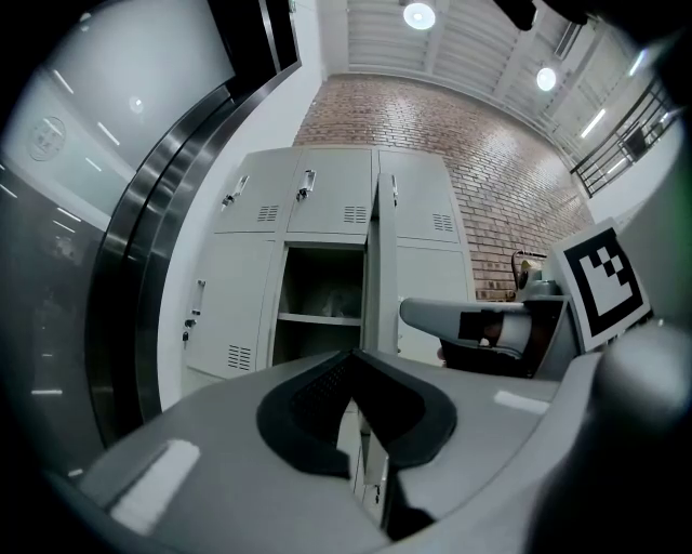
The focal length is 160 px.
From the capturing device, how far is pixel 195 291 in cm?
40.9

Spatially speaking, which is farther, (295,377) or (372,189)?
(372,189)

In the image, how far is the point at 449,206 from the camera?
0.502 meters

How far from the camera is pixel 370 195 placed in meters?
0.510

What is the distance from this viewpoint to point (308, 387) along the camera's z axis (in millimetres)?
66

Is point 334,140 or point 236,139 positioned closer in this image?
point 236,139

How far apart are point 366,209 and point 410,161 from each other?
1.069 feet

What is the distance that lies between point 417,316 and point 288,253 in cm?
43.3

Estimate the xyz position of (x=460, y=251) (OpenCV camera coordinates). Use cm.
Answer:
(35.7, -7.4, 45.3)

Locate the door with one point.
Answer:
[372, 271]

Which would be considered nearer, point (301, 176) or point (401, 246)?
point (401, 246)

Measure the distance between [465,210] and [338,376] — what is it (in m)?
1.354

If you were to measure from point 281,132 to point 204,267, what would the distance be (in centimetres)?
114.9

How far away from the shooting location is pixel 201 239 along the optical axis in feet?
1.524

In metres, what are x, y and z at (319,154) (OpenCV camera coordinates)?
(-0.112, -0.494, 0.574)

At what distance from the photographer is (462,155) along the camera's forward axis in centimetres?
117.0

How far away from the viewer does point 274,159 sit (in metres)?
0.575

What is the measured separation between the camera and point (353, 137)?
1195 millimetres
